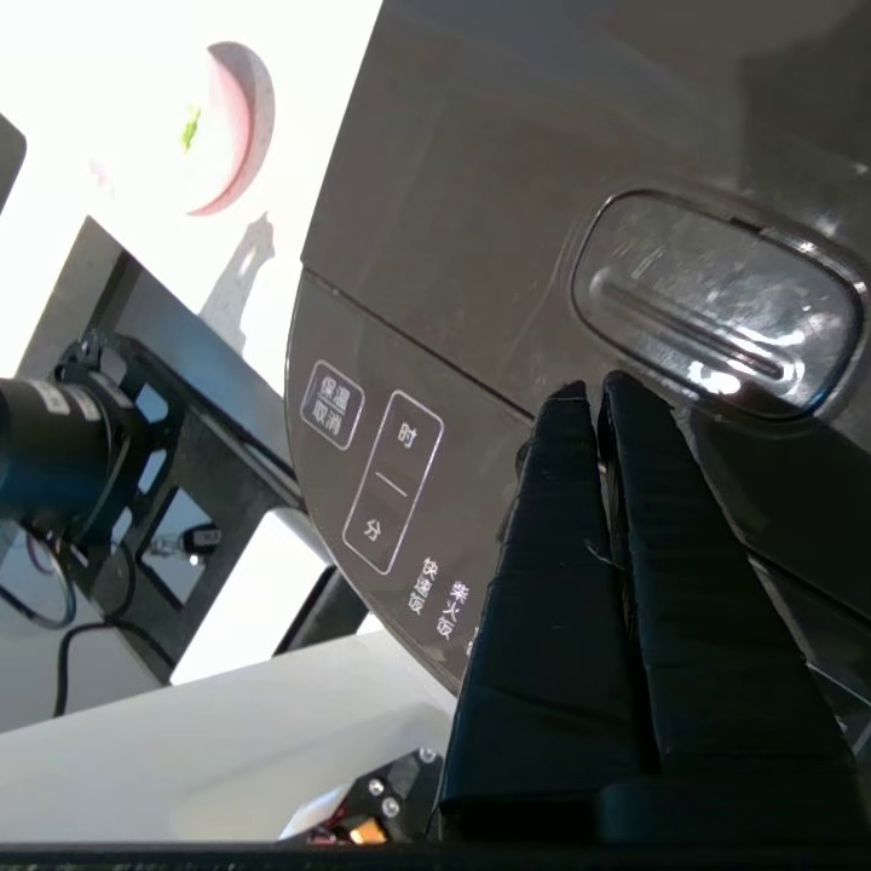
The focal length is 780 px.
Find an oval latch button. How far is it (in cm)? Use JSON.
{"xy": [717, 304], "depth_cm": 14.5}
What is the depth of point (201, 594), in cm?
48.6
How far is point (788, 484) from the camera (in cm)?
14.1
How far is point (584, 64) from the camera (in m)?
0.165
